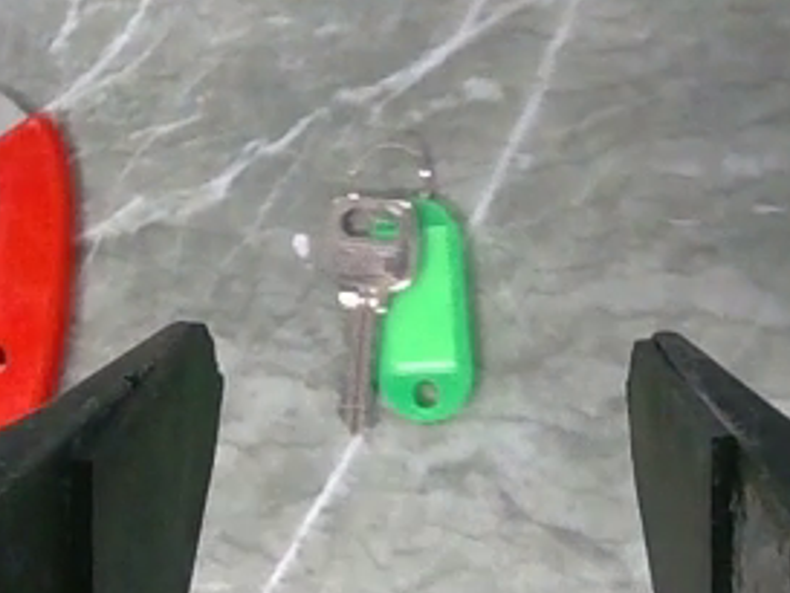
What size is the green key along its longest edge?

1.9 inches

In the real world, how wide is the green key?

0.7 inches

